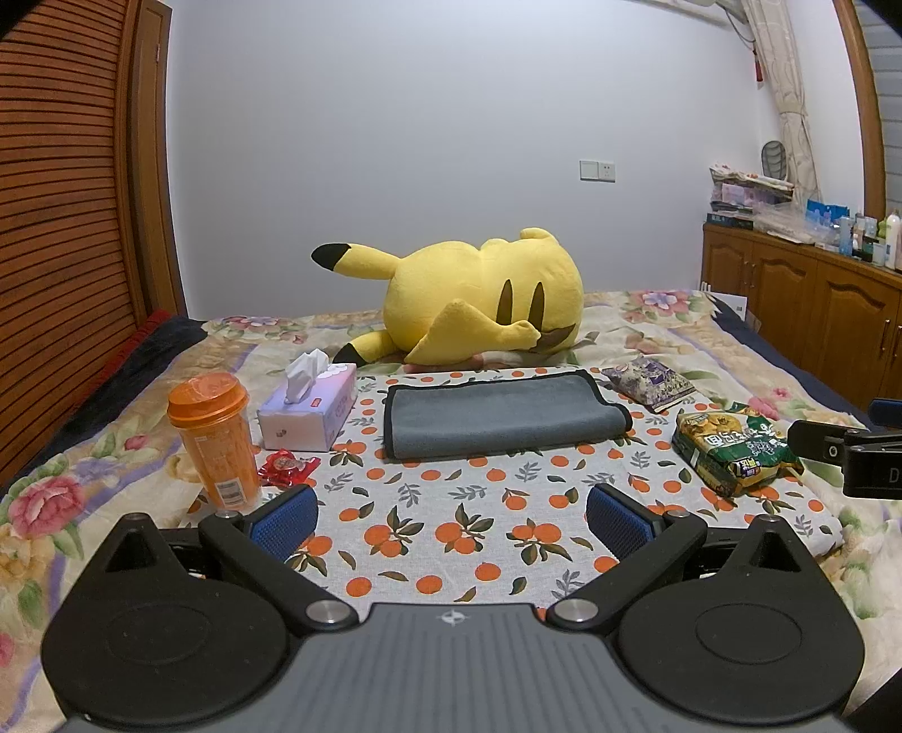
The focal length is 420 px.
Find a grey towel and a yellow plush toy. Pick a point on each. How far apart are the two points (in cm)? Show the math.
Grey towel: pixel (471, 418), depth ≈ 52.6 cm
Yellow plush toy: pixel (458, 301), depth ≈ 65.7 cm
Gap in the image plane ≈ 17.7 cm
Depth gap = 65.7 - 52.6 = 13.1 cm
Distance = √(gap in the image plane² + depth gap²) = √(17.7² + 13.1²) = 22.0 cm
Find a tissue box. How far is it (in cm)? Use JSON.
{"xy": [311, 423], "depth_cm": 47.3}
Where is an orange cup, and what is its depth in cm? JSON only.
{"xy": [208, 405], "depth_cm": 31.8}
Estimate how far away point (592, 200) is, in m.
1.665
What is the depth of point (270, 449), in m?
0.493
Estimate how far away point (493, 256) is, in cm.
77.3
